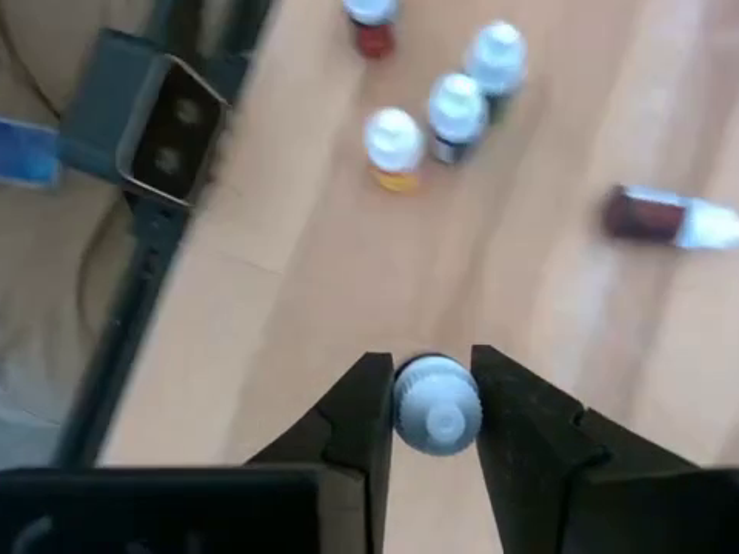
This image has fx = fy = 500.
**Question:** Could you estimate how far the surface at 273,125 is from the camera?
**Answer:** 0.201 m

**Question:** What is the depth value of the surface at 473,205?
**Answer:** 0.190 m

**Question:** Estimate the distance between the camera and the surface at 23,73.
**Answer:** 0.479 m

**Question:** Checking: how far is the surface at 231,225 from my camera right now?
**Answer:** 0.200 m

